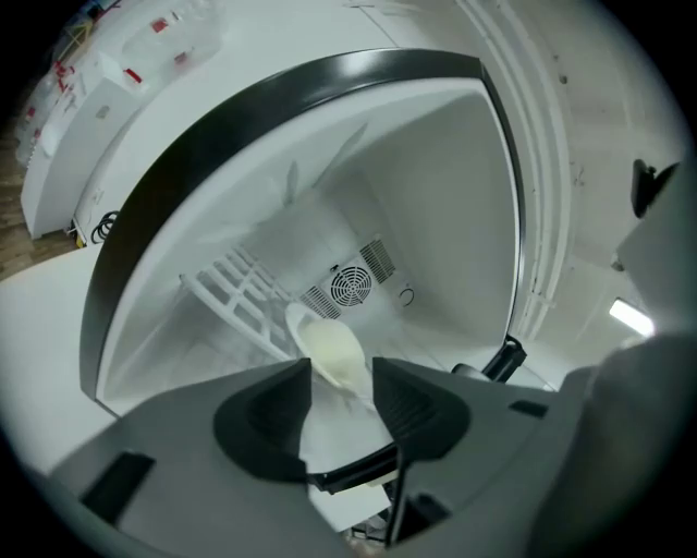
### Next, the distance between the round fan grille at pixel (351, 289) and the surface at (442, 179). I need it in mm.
220

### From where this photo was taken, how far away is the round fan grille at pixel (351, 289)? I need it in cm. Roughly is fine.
30

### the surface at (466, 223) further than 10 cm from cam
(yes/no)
Yes

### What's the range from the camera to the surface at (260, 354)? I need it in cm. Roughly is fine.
29

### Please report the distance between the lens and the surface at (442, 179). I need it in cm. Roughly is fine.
14

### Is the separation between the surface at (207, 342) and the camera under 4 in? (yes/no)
No

